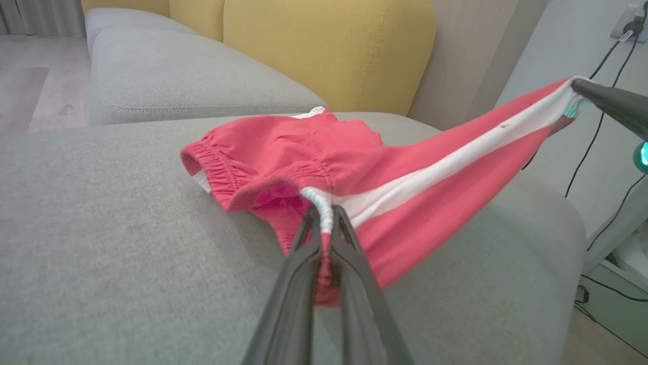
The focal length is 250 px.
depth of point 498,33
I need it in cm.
Around 69.2 centimeters.

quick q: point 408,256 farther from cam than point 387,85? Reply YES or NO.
NO.

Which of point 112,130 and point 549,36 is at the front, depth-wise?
Point 112,130.

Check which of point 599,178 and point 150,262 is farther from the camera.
Point 599,178.

